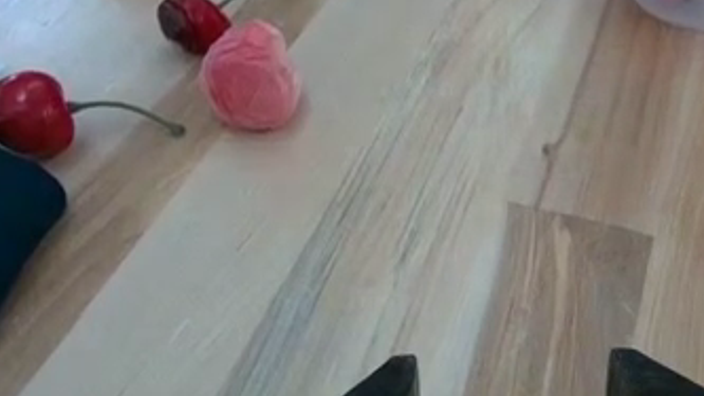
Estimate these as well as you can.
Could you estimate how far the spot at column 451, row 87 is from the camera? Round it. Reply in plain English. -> The distance from the camera to the spot at column 451, row 87 is 22 cm.
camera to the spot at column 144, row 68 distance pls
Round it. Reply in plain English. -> The distance from the camera to the spot at column 144, row 68 is 25 cm.
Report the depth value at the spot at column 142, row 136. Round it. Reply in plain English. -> Relative to the camera, the spot at column 142, row 136 sits at a depth of 22 cm.
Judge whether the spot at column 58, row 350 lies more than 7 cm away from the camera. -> yep
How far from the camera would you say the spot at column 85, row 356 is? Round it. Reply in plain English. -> Looking through the camera, the spot at column 85, row 356 is about 17 cm away.
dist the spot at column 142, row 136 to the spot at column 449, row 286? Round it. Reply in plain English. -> In the real scene, the spot at column 142, row 136 and the spot at column 449, row 286 are separated by 11 cm, point to point.
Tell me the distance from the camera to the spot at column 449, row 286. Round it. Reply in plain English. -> Judging by eye, the spot at column 449, row 286 is 17 cm from the camera.
